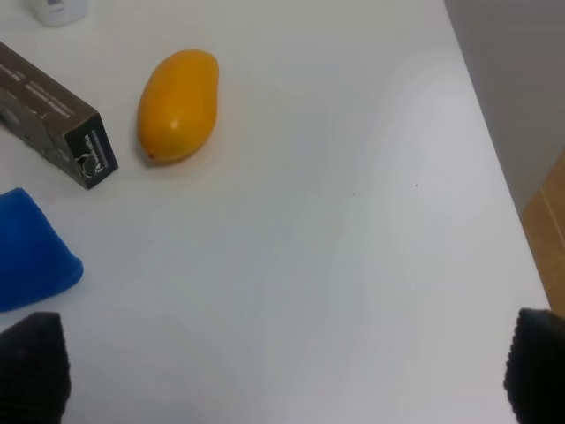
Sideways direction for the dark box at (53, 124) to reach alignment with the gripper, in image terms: right.
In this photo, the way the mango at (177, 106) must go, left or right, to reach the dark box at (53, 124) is left.
